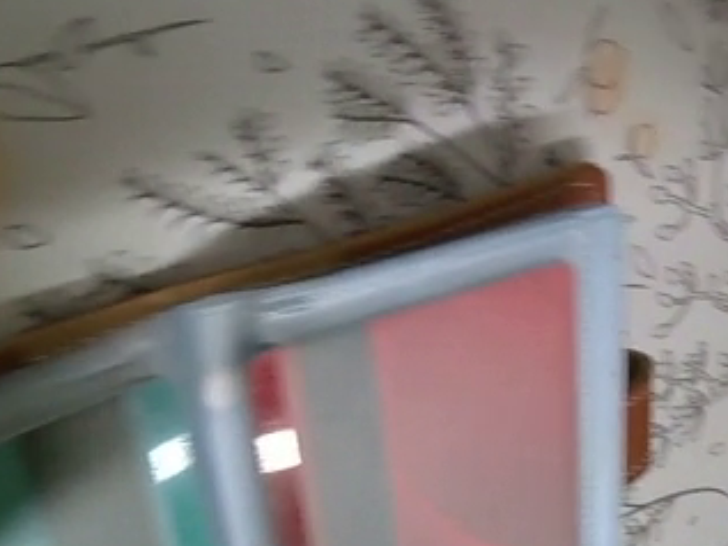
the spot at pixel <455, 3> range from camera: 13.7 centimeters
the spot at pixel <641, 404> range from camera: 17.5 centimeters
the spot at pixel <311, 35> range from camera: 12.4 centimeters
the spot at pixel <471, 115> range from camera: 14.4 centimeters
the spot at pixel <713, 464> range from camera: 22.1 centimeters
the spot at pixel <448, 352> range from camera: 13.5 centimeters
